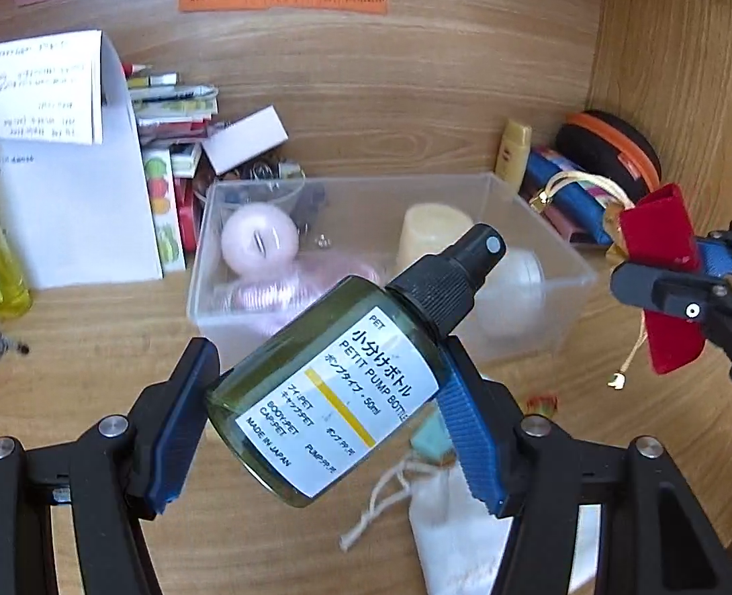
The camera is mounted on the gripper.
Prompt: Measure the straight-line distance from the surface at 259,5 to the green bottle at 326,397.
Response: 38.1cm

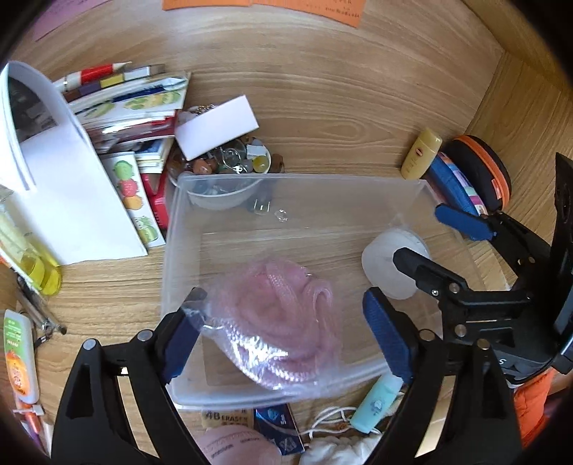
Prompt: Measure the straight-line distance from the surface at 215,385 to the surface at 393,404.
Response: 15.6cm

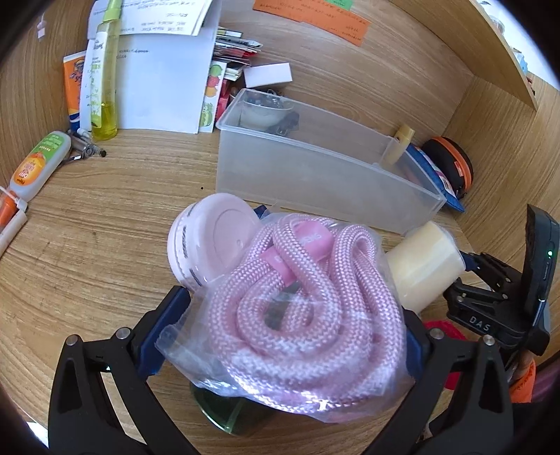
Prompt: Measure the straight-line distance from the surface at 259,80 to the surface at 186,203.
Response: 22.7cm

